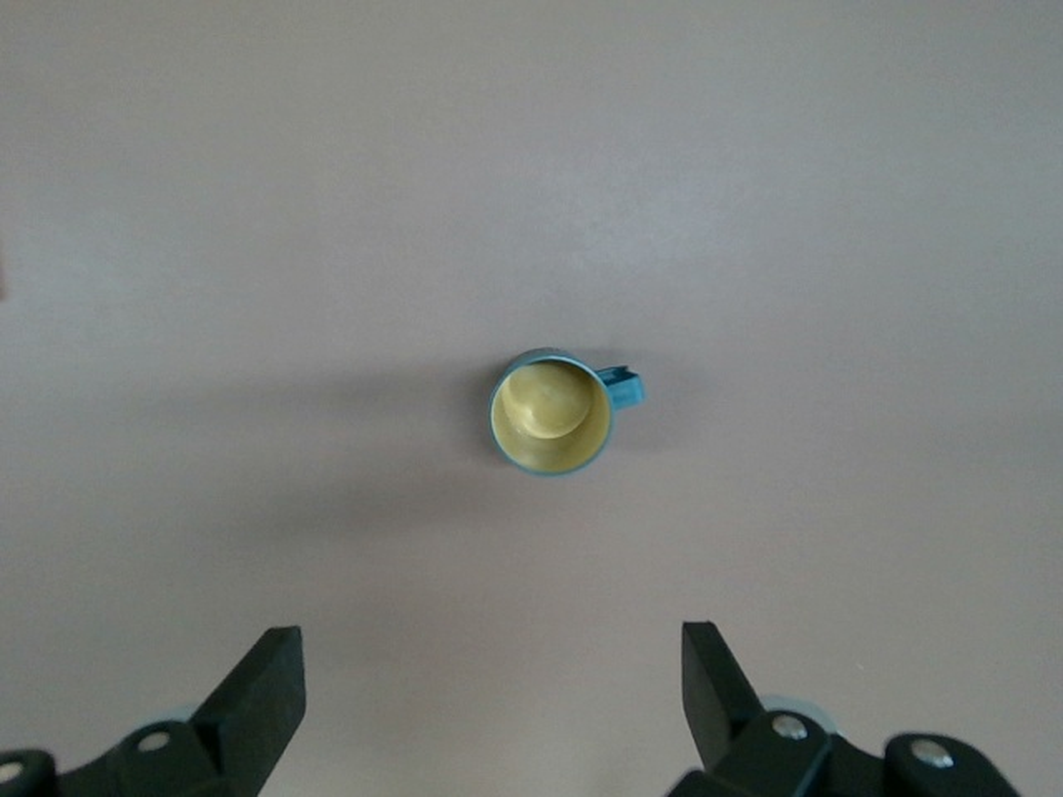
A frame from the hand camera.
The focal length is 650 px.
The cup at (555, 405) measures 9.6 cm across.
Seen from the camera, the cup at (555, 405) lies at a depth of 52.0 cm.
